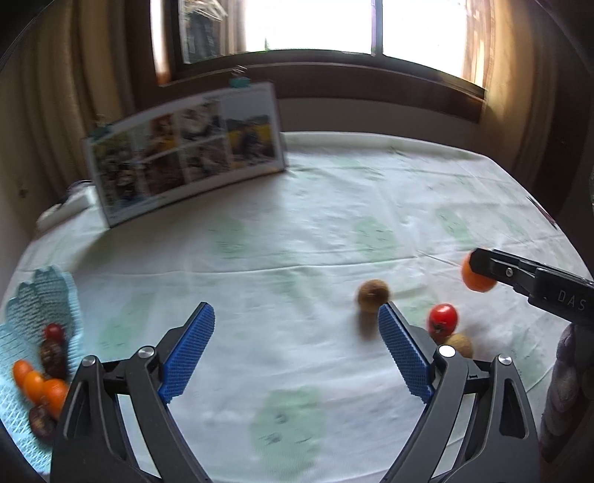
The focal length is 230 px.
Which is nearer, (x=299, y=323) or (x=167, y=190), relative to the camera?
(x=299, y=323)

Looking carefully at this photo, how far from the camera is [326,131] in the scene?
2.089 ft

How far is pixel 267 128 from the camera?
0.298 meters

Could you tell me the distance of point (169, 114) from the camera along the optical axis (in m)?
0.236

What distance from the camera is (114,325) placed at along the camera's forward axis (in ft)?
0.503

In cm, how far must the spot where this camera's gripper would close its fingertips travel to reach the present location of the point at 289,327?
4.2

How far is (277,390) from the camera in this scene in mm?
127

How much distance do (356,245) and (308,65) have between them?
59.7 cm

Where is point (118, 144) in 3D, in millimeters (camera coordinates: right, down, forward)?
(-240, -135, 219)

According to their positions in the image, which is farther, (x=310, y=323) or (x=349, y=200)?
(x=349, y=200)

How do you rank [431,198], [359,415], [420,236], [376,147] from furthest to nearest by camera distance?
1. [376,147]
2. [431,198]
3. [420,236]
4. [359,415]

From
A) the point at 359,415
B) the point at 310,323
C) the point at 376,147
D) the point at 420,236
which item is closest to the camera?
the point at 359,415

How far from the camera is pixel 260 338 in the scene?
0.511 ft

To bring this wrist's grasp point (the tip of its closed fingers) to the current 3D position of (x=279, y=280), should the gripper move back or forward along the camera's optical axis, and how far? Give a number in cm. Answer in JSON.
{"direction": "forward", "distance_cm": 6.3}

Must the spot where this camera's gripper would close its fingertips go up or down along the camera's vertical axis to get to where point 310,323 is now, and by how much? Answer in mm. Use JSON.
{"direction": "down", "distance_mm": 25}

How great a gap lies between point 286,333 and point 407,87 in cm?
79.1

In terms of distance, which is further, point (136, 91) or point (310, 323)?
point (136, 91)

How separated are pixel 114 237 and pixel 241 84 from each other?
0.901ft

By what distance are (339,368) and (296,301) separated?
6.4 centimetres

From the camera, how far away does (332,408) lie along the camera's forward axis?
117 mm

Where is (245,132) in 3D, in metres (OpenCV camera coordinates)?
(-0.069, -0.156, 0.289)

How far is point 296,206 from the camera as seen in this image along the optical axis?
267mm

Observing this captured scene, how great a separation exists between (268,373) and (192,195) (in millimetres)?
255

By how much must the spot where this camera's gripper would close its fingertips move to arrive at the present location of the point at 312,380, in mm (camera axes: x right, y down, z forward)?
(12, 56, 1)

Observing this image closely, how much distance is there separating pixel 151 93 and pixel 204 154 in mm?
538

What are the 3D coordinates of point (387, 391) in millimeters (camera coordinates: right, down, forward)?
(63, 99, 122)

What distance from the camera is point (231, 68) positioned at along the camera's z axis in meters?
0.561
